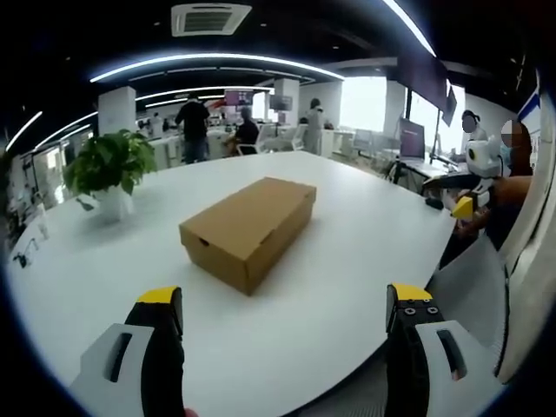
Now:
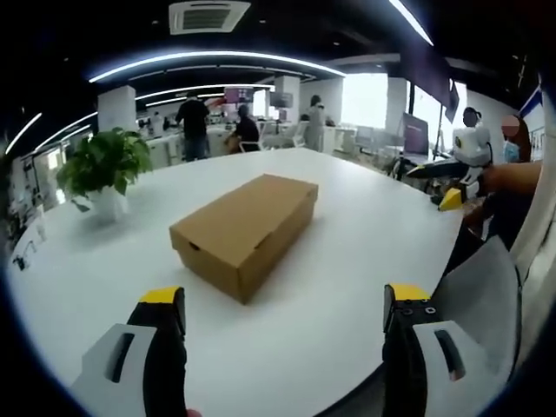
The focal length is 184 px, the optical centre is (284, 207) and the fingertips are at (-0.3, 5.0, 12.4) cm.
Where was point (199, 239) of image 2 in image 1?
[207, 235]
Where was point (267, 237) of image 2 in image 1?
[270, 234]
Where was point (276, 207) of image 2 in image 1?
[277, 207]
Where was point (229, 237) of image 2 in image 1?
[236, 233]
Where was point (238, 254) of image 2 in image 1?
[244, 248]
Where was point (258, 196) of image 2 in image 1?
[260, 197]
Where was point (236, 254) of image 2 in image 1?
[243, 249]
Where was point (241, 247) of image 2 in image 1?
[247, 242]
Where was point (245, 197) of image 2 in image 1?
[248, 198]
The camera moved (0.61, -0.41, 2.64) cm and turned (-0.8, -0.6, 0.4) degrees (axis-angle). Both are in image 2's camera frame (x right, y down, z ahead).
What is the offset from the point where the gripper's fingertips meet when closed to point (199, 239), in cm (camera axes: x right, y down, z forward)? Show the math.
Same point in image 1: (207, 235)
Lens distortion: too large to triangulate
Depth by eye ≈ 24.3 cm
Right of the camera ≈ -12.3 cm
Down from the camera ≈ 4.7 cm
From the fingertips = (right, down, depth) - fingertips = (-12.3, 4.7, 24.3) - (-0.3, 5.0, 12.4) = (-12.0, -0.3, 11.9) cm
Would closing now pinch that exact spot? no
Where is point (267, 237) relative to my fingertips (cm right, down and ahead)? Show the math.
Same point in image 1: (270, 234)
Lens distortion: small
Without the rotation = (270, 234) rotated by (0.8, 0.6, -0.4) degrees = (272, 231)
Disparity in y = 231 - 237 = -6 px, too small to triangulate
Depth by eye ≈ 25.7 cm
Right of the camera ≈ -2.5 cm
Down from the camera ≈ 4.3 cm
From the fingertips = (right, down, depth) - fingertips = (-2.5, 4.3, 25.7) - (-0.3, 5.0, 12.4) = (-2.2, -0.7, 13.3) cm
Would closing now pinch that exact spot? no
